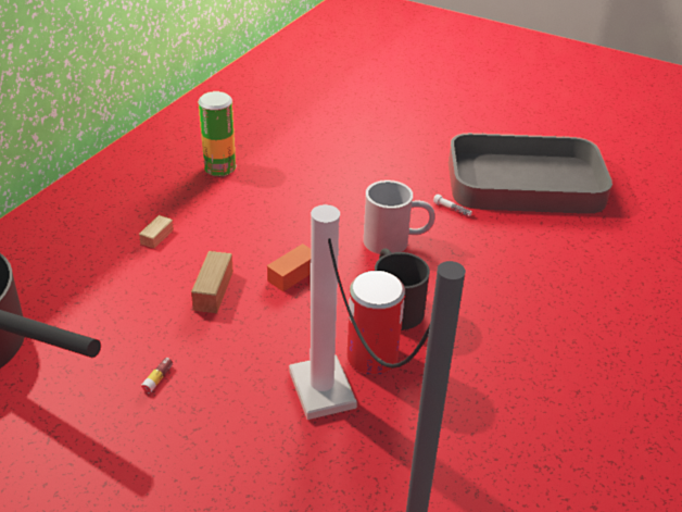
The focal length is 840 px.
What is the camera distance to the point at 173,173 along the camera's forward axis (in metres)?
1.397

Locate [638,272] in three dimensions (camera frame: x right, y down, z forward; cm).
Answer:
(43.8, 2.4, 123.0)

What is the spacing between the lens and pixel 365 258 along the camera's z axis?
1.238m

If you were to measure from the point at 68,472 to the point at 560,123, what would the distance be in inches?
42.09

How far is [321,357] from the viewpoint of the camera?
3.208 feet

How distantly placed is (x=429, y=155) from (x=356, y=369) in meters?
0.531

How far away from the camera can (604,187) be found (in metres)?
1.363

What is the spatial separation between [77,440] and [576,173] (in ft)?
2.993

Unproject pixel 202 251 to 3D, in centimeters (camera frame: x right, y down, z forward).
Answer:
(-20.5, -0.6, 123.9)

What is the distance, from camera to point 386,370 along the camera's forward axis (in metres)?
1.053

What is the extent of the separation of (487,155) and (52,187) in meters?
0.734

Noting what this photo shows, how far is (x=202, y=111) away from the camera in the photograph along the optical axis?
1317 millimetres

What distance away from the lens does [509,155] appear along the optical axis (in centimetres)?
146.2

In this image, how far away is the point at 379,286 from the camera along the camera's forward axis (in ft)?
3.297
